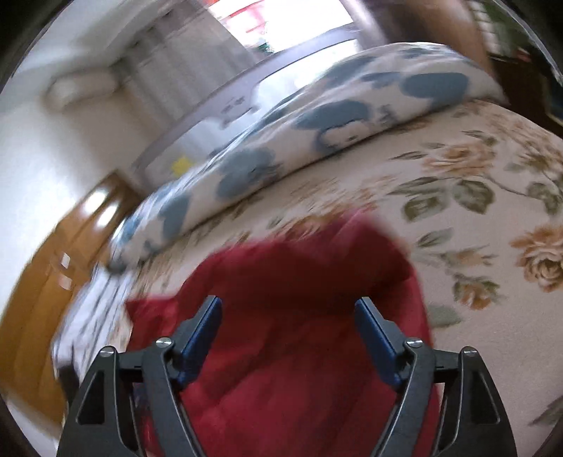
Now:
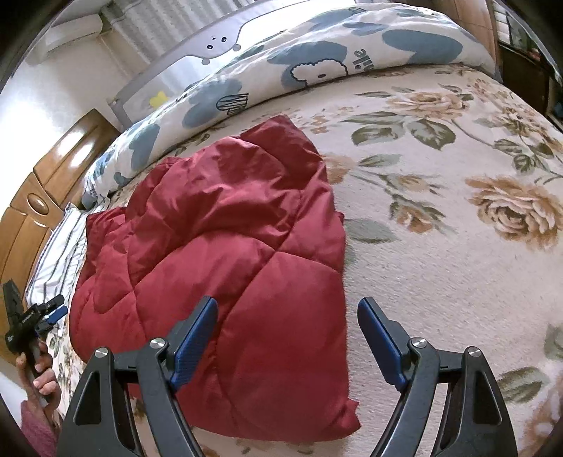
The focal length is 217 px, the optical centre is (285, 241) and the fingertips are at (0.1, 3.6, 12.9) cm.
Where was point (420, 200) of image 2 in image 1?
[477, 276]
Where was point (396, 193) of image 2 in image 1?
[456, 273]
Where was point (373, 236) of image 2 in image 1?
[442, 321]
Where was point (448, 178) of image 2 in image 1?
[496, 245]
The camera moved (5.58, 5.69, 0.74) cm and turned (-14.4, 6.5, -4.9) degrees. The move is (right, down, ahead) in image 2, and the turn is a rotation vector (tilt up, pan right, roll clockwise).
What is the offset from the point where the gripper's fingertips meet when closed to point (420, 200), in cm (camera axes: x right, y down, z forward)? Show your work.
Same point in image 1: (477, 276)
Lens distortion: too large to triangulate
Depth ≈ 20.9 cm
Right of the camera ≈ 15.3 cm
Down from the camera ≈ -4.6 cm
From the fingertips = (right, down, depth) − fingertips = (15.3, -4.6, 20.9) − (0.1, 3.6, 12.9) = (15.2, -8.2, 8.0) cm
Would the fingertips close on that exact spot? no
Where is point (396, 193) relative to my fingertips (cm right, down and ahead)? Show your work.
Same point in image 1: (456, 273)
Lens distortion: too large to triangulate
Depth ≈ 22.7 cm
Right of the camera ≈ 12.9 cm
Down from the camera ≈ -5.6 cm
From the fingertips = (right, down, depth) − fingertips = (12.9, -5.6, 22.7) − (0.1, 3.6, 12.9) = (12.8, -9.2, 9.8) cm
Would the fingertips close on that exact spot? no
